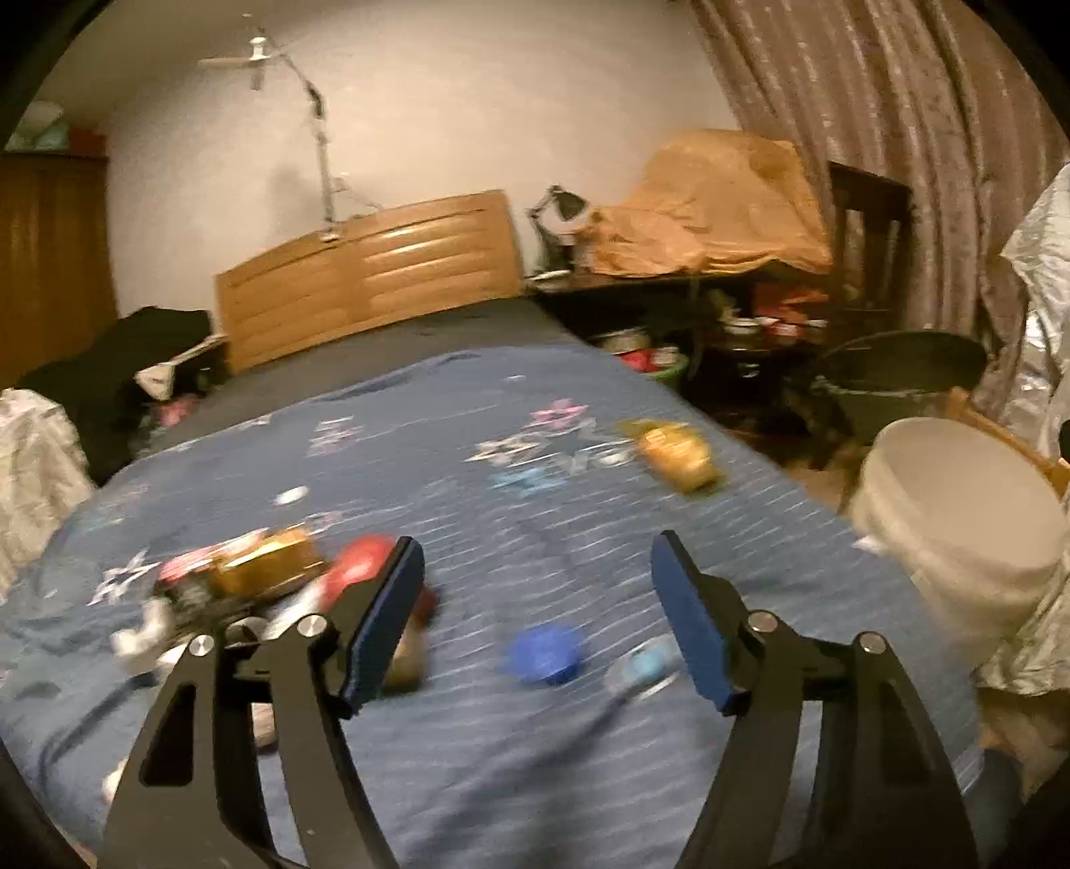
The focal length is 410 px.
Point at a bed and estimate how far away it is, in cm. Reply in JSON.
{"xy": [469, 468], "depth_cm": 44.3}
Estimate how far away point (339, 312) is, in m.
1.66
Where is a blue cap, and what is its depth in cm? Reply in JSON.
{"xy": [546, 656], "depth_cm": 20.6}
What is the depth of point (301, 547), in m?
0.30
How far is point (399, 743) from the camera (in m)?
0.17
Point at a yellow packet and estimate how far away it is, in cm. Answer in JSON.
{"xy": [676, 455], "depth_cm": 33.9}
